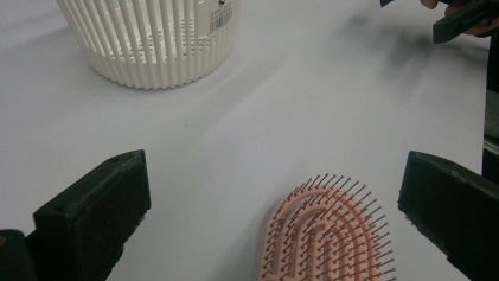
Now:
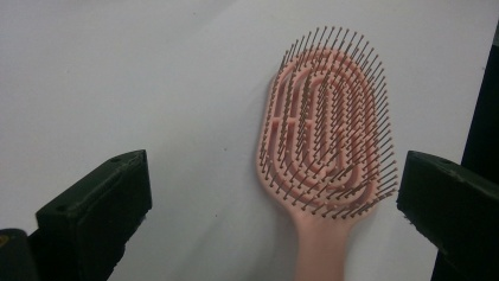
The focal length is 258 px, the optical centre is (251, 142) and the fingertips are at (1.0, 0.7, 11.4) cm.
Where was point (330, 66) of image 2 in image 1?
[330, 210]
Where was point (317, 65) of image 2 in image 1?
[316, 207]
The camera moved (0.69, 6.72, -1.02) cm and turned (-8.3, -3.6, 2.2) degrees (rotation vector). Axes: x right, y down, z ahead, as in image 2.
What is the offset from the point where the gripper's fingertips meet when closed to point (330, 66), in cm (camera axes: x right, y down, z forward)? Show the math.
Match in image 1: (330, 210)
Lens distortion: small
Without the rotation = (330, 210) rotated by (8.3, 3.6, -2.2) degrees = (348, 169)
Shift in y = 169 - 66 = 103 px
Pixels from centre = 169 - 142 = 27 px
Depth = (focal length * move down - pixels from centre * move ahead) / shift = (258 * 6.72 - 27 * (-1.02)) / 103 = (1733.76 - (-27.54)) / 103 = 1761.3 / 103 = 17.1 cm
Right of the camera = (x - centre x) * depth / focal length = (330 - 251) * 17.1 / 258 = 5.2 cm
Down from the camera = (y - centre y) * depth / focal length = (66 - 142) * 17.1 / 258 = -5.0 cm
Offset = (right, down, depth) - fingertips = (5.2, -5.0, 17.1) - (1.0, 0.7, 11.4) = (4.2, -5.7, 5.7) cm
Would closing now pinch that exact spot? no
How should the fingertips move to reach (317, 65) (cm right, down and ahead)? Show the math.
Match in image 1: (316, 207)
Lens distortion: small
Without the rotation = (316, 207) rotated by (8.3, 3.6, -2.2) degrees = (333, 166)
Shift in y = 166 - 65 = 101 px
Pixels from centre = 166 - 142 = 24 px
Depth = (focal length * move down - pixels from centre * move ahead) / shift = (258 * 6.72 - 24 * (-1.02)) / 101 = (1733.76 - (-24.48)) / 101 = 1758.24 / 101 = 17.4 cm
Right of the camera = (x - centre x) * depth / focal length = (317 - 251) * 17.4 / 258 = 4.5 cm
Down from the camera = (y - centre y) * depth / focal length = (65 - 142) * 17.4 / 258 = -5.2 cm
Offset = (right, down, depth) - fingertips = (4.5, -5.2, 17.4) - (1.0, 0.7, 11.4) = (3.5, -5.9, 6.0) cm
Would closing now pinch that exact spot? no
